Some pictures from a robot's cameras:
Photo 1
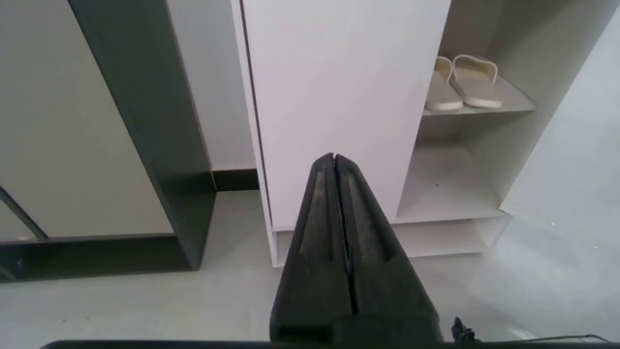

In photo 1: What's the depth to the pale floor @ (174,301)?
about 622 mm
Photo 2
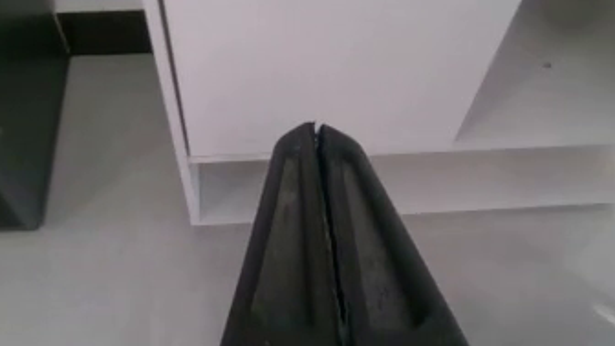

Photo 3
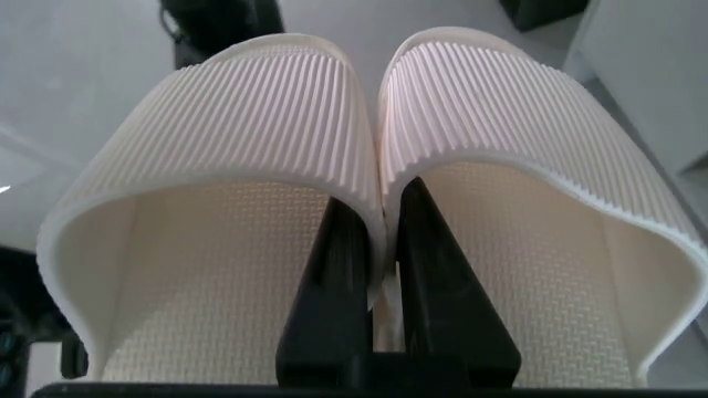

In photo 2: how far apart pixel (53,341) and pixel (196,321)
about 136 mm
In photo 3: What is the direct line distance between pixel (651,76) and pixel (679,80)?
about 44 mm
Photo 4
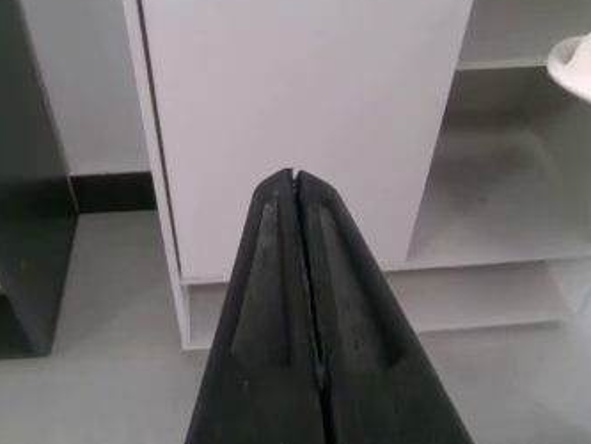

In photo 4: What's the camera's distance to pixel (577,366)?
about 695 mm
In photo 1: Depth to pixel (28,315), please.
about 600 mm
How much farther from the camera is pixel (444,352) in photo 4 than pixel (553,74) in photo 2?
115 mm
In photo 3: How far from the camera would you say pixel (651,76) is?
about 476 mm
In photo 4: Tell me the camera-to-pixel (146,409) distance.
about 622 mm
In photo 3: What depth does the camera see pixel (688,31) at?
about 400 mm
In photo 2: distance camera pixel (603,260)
about 644 mm
